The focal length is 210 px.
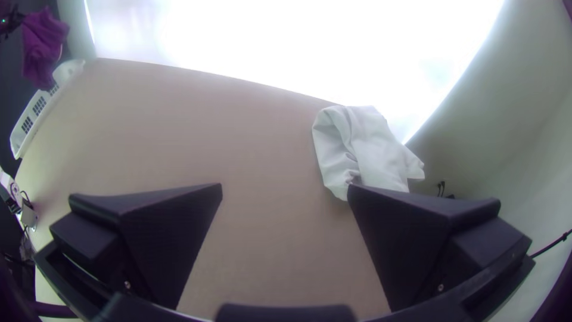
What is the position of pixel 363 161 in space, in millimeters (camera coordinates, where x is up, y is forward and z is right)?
(-53, 420, 165)

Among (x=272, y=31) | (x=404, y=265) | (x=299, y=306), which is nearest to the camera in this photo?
(x=404, y=265)

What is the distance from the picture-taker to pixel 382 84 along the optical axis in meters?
0.722

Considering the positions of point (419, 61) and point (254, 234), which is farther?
point (419, 61)

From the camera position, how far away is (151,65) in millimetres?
574

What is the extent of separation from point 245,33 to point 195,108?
1.268 feet

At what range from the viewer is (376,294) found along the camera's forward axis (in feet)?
0.932

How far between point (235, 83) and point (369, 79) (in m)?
0.495

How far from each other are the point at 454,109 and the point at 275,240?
874 mm

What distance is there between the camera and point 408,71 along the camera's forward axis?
63.9cm

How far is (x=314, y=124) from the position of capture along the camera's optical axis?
503mm

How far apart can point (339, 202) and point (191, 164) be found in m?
0.321

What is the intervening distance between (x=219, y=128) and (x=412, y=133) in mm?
873

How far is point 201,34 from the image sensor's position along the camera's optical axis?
2.354 feet

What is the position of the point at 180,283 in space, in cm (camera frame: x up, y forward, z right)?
(-6.0, 5.9, -4.3)

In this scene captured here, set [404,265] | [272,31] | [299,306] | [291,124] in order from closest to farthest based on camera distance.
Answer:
1. [404,265]
2. [299,306]
3. [291,124]
4. [272,31]

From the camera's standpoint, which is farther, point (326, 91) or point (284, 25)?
point (326, 91)

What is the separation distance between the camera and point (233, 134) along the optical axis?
461mm

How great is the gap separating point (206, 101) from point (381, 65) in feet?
1.969

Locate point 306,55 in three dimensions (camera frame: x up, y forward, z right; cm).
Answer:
(30.1, 71.8, 7.4)

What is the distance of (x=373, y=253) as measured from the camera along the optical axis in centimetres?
7.6

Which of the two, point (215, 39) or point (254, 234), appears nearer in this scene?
point (254, 234)

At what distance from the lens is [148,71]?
0.551 m
